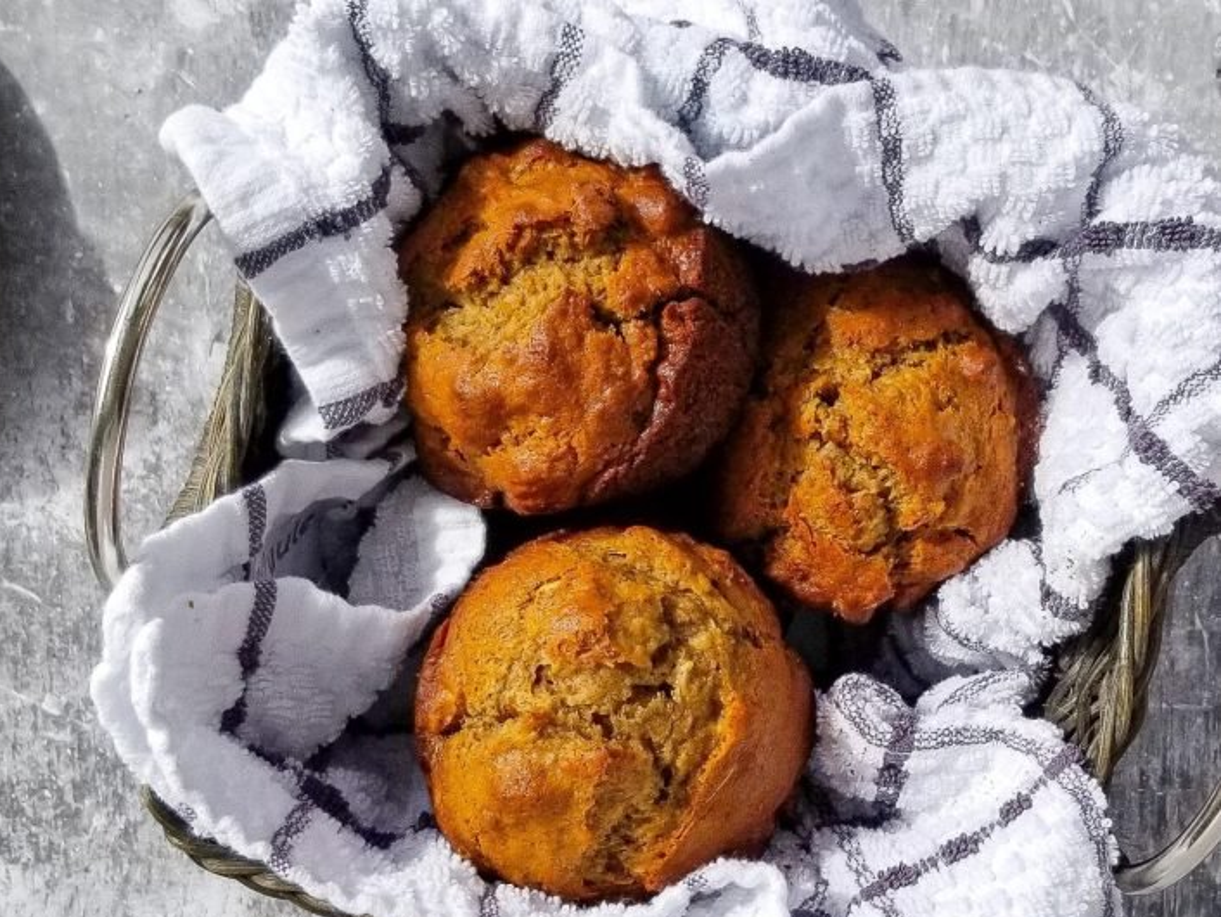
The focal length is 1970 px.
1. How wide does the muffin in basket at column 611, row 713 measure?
7.4 cm
